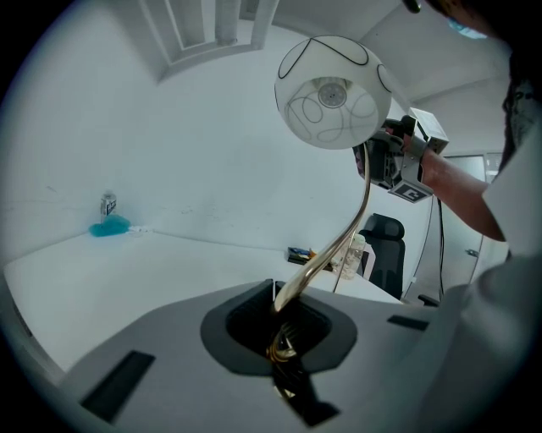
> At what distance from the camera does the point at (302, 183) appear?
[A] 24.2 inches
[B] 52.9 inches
A
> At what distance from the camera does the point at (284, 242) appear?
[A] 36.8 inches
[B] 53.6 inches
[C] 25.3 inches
C
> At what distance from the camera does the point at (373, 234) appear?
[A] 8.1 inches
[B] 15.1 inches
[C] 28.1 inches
C
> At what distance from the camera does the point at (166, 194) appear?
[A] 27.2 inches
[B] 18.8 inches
B
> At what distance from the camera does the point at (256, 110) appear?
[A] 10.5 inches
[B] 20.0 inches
B
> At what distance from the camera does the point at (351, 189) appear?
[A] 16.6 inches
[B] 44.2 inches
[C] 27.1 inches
C
